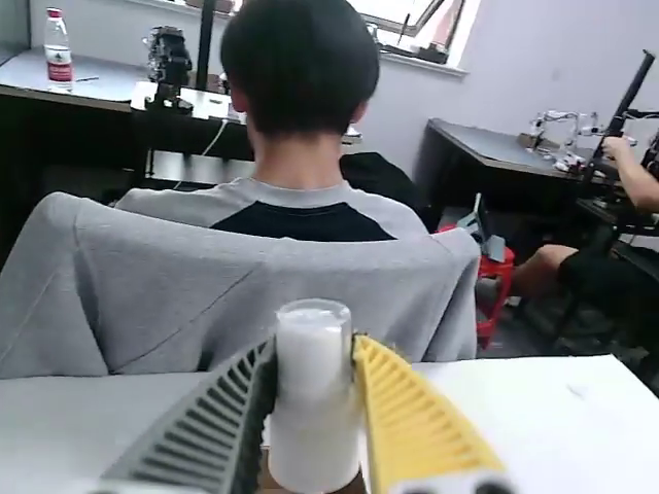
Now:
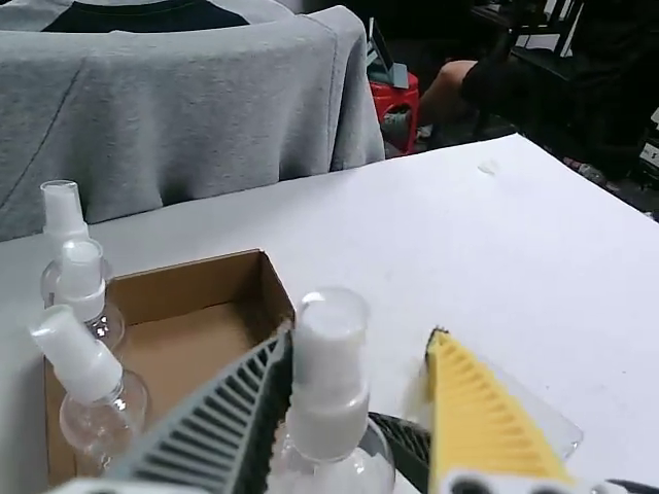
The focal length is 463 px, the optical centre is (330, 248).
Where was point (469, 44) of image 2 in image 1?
[569, 224]
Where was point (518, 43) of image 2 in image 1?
[622, 239]
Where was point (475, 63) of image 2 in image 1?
[574, 251]
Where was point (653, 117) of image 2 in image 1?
out of view
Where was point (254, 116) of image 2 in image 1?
[371, 313]
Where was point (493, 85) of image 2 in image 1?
[591, 277]
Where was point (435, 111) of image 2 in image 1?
[526, 284]
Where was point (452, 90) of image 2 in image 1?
[547, 271]
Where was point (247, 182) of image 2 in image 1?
hidden
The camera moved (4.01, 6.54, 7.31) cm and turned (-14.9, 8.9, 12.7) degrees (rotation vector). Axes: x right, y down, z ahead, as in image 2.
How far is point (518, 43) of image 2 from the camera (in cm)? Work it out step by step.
Same point in image 1: (622, 239)
Lens distortion: small
With the camera's turn undone = (622, 239) rotated by (14.9, -8.9, -12.7) degrees = (521, 66)
Parallax in y = 66 - 43 = 23 px
Pixels from centre = 66 - 248 = -182 px
Depth = (focal length * move down - pixels from centre * move ahead) / parallax = (463 * 6.54 - (-182) * 7.31) / 23 = (3028.02 - (-1330.42)) / 23 = 4358.44 / 23 = 189.5 cm
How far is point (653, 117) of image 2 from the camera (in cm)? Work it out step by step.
Same point in image 1: out of view, so can't triangulate
Estimated depth: about 155.0 cm
